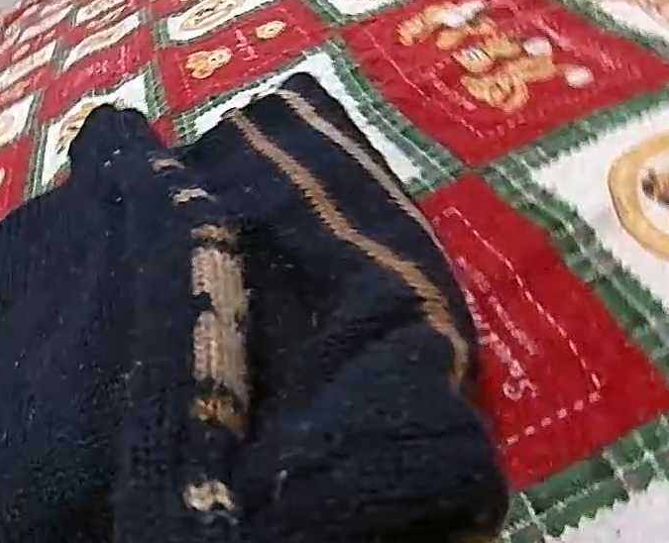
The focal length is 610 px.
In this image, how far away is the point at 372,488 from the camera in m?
0.080

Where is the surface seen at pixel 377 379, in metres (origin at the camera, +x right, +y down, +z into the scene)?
(0.007, 0.017, 0.098)

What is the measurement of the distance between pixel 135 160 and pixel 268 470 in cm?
12.8

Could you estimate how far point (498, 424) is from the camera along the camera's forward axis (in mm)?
124

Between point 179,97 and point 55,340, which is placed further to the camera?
point 179,97

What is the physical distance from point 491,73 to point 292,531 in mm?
193

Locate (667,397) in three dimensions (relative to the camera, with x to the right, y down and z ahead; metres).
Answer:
(0.071, 0.023, 0.113)

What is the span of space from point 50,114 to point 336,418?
0.369 m

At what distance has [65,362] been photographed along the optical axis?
0.462ft

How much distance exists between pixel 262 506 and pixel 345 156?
11.1 cm

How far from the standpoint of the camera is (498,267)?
0.154 m

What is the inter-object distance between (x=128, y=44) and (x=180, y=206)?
13.14 inches

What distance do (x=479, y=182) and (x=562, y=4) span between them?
0.132 m

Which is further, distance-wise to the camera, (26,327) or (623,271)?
(26,327)

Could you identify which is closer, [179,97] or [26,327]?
[26,327]

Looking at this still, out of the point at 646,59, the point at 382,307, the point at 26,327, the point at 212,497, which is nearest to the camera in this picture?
the point at 212,497

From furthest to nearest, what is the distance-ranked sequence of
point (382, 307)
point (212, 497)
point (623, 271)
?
1. point (623, 271)
2. point (382, 307)
3. point (212, 497)

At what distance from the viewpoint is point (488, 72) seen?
223 millimetres

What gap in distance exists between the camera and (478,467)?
8.2 cm

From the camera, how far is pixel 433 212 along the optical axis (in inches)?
7.01

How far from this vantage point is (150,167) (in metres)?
0.175

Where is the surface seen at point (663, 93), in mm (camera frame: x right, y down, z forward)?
(114, -64, 181)

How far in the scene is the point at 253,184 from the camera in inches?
6.66
